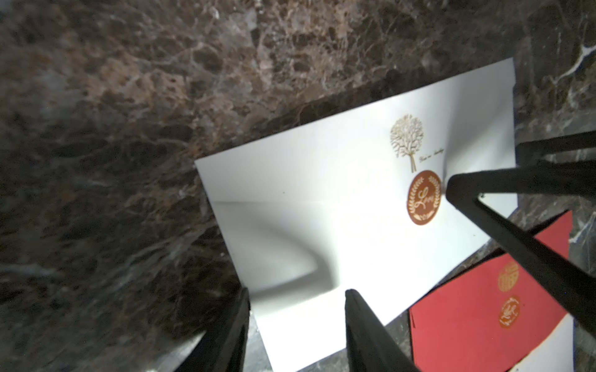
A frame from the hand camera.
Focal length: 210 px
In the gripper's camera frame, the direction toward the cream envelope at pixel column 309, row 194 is up.
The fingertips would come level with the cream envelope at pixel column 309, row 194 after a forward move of twenty-four millimetres.
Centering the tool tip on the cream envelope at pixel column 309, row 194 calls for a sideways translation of eight millimetres right.
